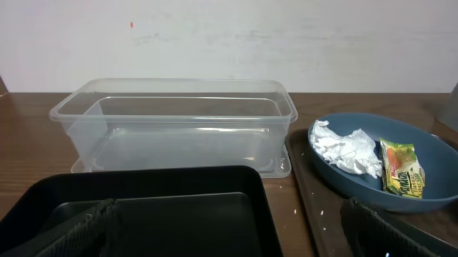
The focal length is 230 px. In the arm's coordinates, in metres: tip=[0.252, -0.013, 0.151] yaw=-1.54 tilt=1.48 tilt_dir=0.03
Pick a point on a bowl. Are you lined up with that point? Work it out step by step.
Bowl: pixel (436, 154)
Where the gripper would land, going straight down: below the image
Gap right in the image ≈ 0.308 m
Gap up in the image ≈ 0.208 m
Image right, in the arm's axes = (cos(yaw), sin(yaw)) = (cos(-1.54), sin(-1.54)) = (0.031, -1.000)
Image up, in the arm's axes = (-sin(yaw), cos(yaw)) = (1.000, 0.031)
Move = gap right × image right + gap up × image up = 0.308 × (0.031, -1.000) + 0.208 × (1.000, 0.031) = (0.218, -0.302) m
Goal = tip + move = (0.252, -0.013) + (0.218, -0.302) = (0.470, -0.315) m
Distance to move = √(0.218² + (-0.302)²) = 0.372 m
Lined up (within 0.02 m)? 0.372 ≥ 0.02, so no
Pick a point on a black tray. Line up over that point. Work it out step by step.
Black tray: pixel (196, 211)
Where the gripper would land, going straight down: below the image
Gap right in the image ≈ -0.038 m
Gap up in the image ≈ 0.131 m
Image right, in the arm's axes = (cos(yaw), sin(yaw)) = (cos(-1.54), sin(-1.54)) = (0.031, -1.000)
Image up, in the arm's axes = (-sin(yaw), cos(yaw)) = (1.000, 0.031)
Move = gap right × image right + gap up × image up = -0.038 × (0.031, -1.000) + 0.131 × (1.000, 0.031) = (0.130, 0.042) m
Goal = tip + move = (0.252, -0.013) + (0.130, 0.042) = (0.382, 0.029) m
Distance to move = √(0.130² + 0.042²) = 0.137 m
Lined up to begin with (within 0.02 m)? 0.137 ≥ 0.02, so no
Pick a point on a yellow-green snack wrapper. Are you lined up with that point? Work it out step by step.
Yellow-green snack wrapper: pixel (403, 175)
Where the gripper would land, going straight down: below the image
Gap right in the image ≈ 0.248 m
Gap up in the image ≈ 0.179 m
Image right, in the arm's axes = (cos(yaw), sin(yaw)) = (cos(-1.54), sin(-1.54)) = (0.031, -1.000)
Image up, in the arm's axes = (-sin(yaw), cos(yaw)) = (1.000, 0.031)
Move = gap right × image right + gap up × image up = 0.248 × (0.031, -1.000) + 0.179 × (1.000, 0.031) = (0.187, -0.242) m
Goal = tip + move = (0.252, -0.013) + (0.187, -0.242) = (0.439, -0.255) m
Distance to move = √(0.187² + (-0.242)²) = 0.306 m
Lined up (within 0.02 m)? 0.306 ≥ 0.02, so no
